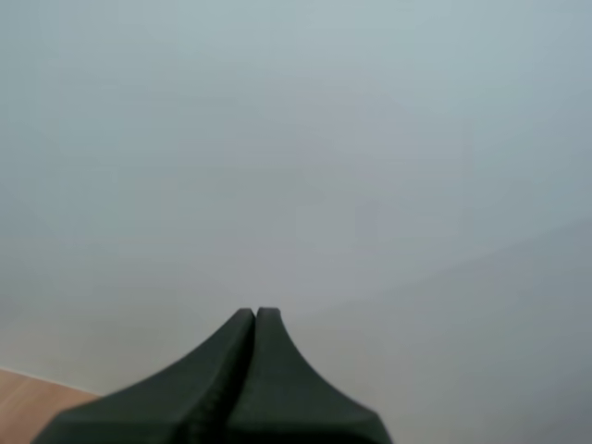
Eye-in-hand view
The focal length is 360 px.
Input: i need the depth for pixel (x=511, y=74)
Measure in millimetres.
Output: Maybe 290 mm.
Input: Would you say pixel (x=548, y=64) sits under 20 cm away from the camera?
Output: No
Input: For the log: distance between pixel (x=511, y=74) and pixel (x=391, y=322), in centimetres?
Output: Estimated: 27.8 cm.
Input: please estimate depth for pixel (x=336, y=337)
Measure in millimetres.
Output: 445 mm.
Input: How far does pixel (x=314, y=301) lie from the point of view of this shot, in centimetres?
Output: Pixel (x=314, y=301) sits about 42.9 cm away.
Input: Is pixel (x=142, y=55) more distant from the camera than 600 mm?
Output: No
